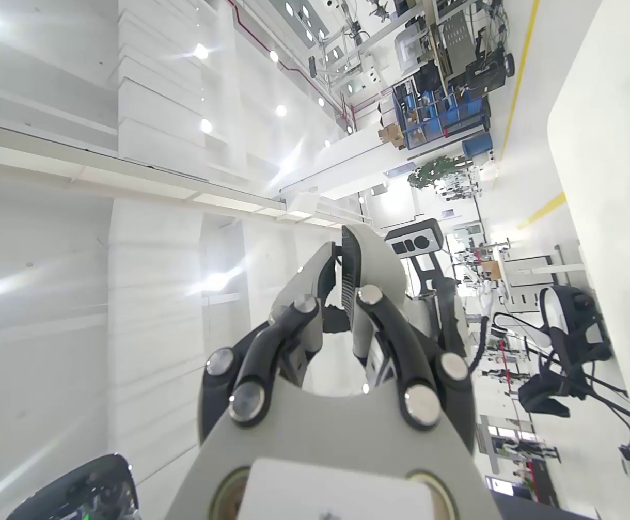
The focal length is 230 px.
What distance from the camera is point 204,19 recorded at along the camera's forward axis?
4.377 metres

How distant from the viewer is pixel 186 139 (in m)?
4.070

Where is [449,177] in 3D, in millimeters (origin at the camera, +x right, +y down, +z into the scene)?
(3509, -2164, 5484)

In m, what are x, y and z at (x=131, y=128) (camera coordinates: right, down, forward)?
(-2.711, -1.978, 3.551)

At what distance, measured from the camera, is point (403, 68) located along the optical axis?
10.858 feet

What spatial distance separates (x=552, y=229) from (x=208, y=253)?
17.994ft

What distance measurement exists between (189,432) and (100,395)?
1517 millimetres

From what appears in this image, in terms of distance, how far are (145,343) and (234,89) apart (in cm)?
493.5

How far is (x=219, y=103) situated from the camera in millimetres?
4504

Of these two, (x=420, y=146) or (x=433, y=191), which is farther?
(x=433, y=191)

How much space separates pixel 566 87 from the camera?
0.294 m

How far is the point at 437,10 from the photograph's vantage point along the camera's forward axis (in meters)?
2.544

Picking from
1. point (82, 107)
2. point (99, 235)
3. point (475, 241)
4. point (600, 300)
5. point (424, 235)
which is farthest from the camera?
point (475, 241)

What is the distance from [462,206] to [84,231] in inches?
316.87

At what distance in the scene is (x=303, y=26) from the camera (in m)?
4.610

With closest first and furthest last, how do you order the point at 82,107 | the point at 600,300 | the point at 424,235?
the point at 424,235 → the point at 600,300 → the point at 82,107

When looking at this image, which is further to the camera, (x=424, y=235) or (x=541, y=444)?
(x=541, y=444)

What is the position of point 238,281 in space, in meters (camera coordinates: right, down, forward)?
(-1.600, 0.418, 5.146)

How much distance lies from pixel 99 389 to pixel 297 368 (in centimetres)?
531.9

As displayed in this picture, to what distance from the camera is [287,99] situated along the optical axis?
578.3cm

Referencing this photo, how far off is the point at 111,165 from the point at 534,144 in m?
5.334

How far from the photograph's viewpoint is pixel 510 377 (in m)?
4.885
